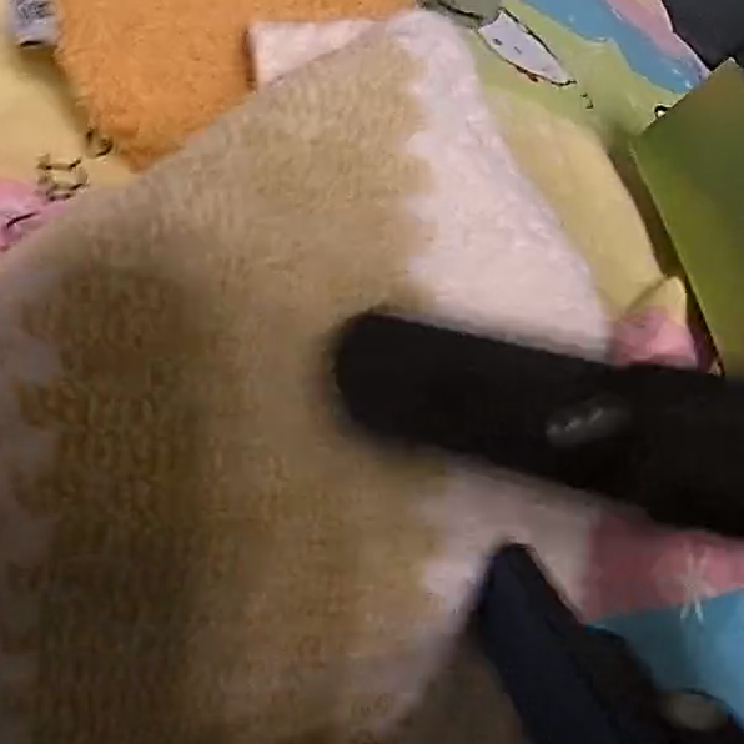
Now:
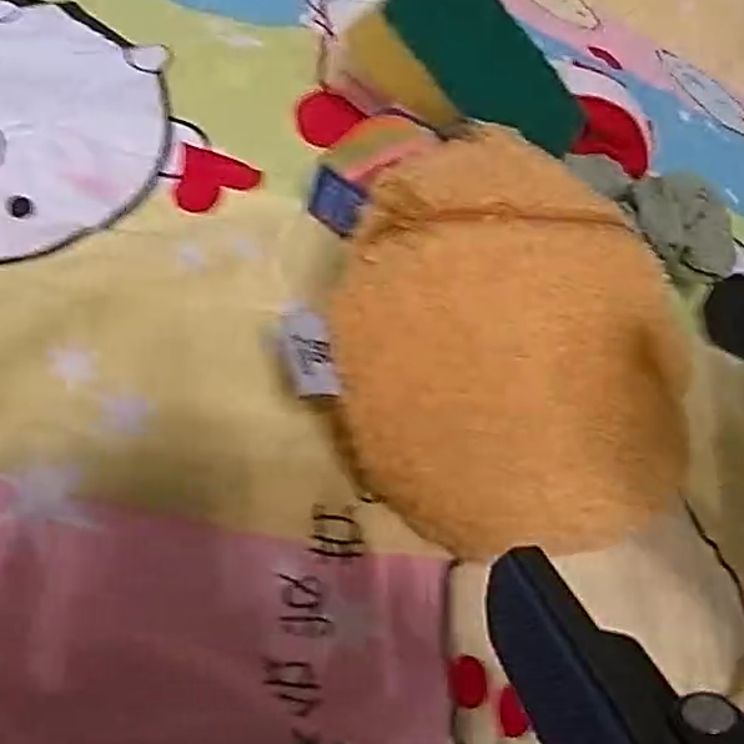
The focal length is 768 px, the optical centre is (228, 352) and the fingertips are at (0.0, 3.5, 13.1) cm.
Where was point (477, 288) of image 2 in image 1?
out of view
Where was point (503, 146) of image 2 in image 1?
out of view
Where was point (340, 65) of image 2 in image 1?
out of view
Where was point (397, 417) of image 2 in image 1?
[113, 51]
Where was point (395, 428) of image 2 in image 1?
[112, 61]
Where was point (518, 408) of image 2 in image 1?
[236, 45]
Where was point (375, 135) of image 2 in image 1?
out of view
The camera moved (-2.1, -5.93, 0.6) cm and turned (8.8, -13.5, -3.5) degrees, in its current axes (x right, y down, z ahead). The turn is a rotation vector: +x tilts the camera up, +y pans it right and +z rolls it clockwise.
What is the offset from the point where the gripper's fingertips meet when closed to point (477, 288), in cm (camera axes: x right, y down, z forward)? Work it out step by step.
Match in image 1: out of view, so can't triangulate
Estimated depth ≈ 18.5 cm
Right of the camera ≈ 6.2 cm
Down from the camera ≈ -1.6 cm
Offset = (right, down, depth) - fingertips = (6.2, -1.6, 18.5) - (0.0, 3.5, 13.1) = (6.2, -5.1, 5.4) cm
Between the fingers? no
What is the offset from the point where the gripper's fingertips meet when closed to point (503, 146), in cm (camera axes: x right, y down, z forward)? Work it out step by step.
Match in image 1: out of view, so can't triangulate
Estimated depth ≈ 21.0 cm
Right of the camera ≈ 8.1 cm
Down from the camera ≈ -6.1 cm
Offset = (right, down, depth) - fingertips = (8.1, -6.1, 21.0) - (0.0, 3.5, 13.1) = (8.1, -9.6, 7.9) cm
Between the fingers? no
